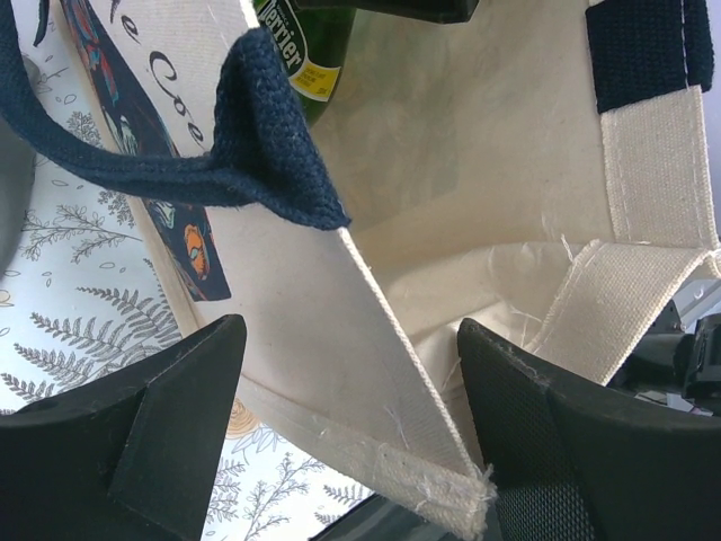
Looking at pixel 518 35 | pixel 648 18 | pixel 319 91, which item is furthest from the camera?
pixel 319 91

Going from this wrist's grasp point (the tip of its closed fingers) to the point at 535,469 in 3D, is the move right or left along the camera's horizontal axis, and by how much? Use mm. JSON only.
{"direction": "right", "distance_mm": 37}

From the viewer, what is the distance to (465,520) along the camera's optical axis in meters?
0.089

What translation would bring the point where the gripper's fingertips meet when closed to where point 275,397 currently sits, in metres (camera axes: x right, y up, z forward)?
(-0.027, -0.027, 0.013)

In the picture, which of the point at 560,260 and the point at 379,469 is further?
the point at 560,260

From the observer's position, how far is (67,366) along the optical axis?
0.885 feet

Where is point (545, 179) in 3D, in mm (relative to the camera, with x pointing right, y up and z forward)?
(77, 38, 175)

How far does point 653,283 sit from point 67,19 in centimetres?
33.1

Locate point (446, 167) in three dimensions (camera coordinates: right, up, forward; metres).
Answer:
(0.049, 0.055, 0.226)

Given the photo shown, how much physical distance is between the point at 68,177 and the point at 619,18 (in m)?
0.303

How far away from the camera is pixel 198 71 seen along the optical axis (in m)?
0.108

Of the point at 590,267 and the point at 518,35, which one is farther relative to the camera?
the point at 518,35

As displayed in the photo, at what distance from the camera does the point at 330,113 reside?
306 millimetres

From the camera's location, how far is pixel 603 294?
139 millimetres

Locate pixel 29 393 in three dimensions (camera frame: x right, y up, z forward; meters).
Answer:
(-0.192, -0.071, 0.261)

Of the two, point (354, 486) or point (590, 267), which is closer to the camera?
point (590, 267)

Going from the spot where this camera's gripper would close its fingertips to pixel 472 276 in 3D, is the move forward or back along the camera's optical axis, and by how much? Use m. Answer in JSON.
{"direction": "forward", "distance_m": 0.025}

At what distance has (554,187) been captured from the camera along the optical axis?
0.565 ft

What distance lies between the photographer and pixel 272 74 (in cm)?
7.7

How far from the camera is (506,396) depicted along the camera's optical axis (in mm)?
102

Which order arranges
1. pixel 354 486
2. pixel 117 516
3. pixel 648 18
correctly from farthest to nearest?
pixel 354 486
pixel 648 18
pixel 117 516

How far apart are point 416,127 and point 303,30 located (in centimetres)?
7.5

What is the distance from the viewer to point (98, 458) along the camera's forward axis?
0.220ft

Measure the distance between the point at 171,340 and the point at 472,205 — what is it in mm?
212

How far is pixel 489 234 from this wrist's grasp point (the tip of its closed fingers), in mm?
94

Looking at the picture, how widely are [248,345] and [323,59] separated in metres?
0.149

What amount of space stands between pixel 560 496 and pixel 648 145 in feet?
0.399
